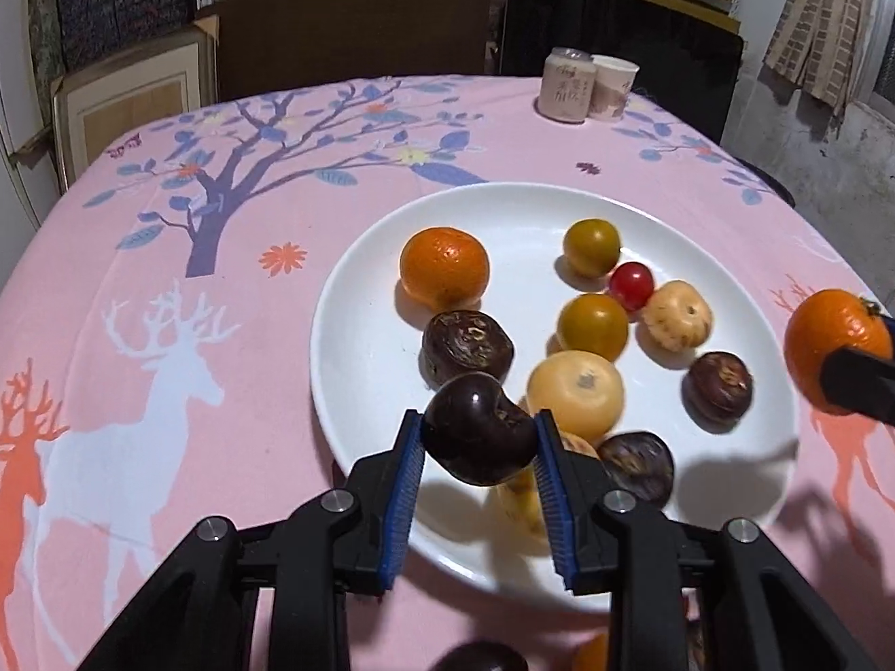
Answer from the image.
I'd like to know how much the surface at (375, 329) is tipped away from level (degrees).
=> 32
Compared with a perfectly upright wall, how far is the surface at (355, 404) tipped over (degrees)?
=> 39
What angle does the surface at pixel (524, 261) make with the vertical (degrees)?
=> 85
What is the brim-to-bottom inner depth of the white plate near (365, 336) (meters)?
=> 0.030
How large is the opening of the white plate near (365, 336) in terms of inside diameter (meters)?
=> 0.249
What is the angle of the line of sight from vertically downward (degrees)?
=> 40
